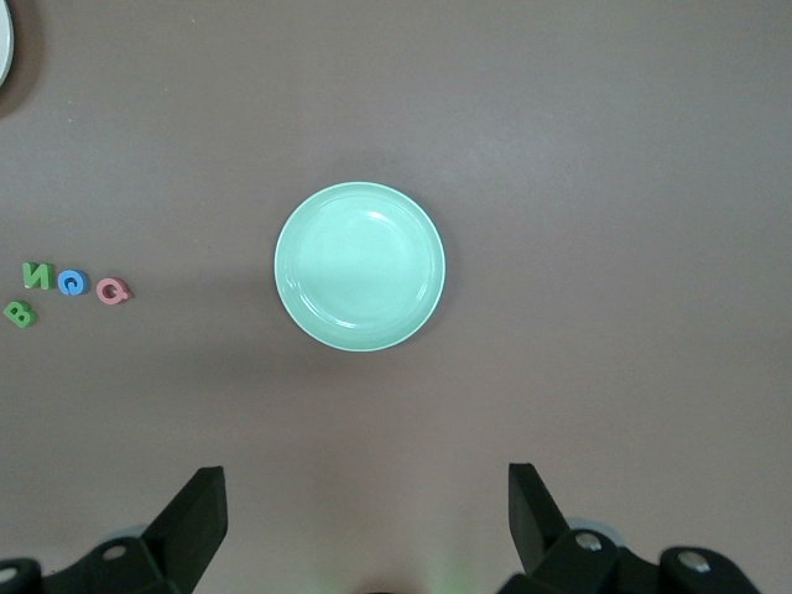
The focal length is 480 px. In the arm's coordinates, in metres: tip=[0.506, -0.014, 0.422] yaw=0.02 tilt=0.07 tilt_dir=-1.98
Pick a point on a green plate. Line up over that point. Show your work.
Green plate: at (359, 253)
Going straight down, the gripper lands at: (395, 287)
Error right in the image ≈ -0.043 m
Error up in the image ≈ 0.041 m
Image right, in the arm's axes = (cos(yaw), sin(yaw)) = (cos(0.02), sin(0.02)) = (1.000, 0.020)
Image up, in the arm's axes = (-sin(yaw), cos(yaw)) = (-0.020, 1.000)
Move = error right × image right + error up × image up = -0.043 × (1.000, 0.020) + 0.041 × (-0.020, 1.000) = (-0.044, 0.040) m
Goal = tip + move = (0.506, -0.014) + (-0.044, 0.040) = (0.462, 0.026) m
Length of the move = √((-0.044)² + 0.040²) = 0.059 m
Lined up to begin with (within 0.02 m)? 0.059 ≥ 0.02, so no
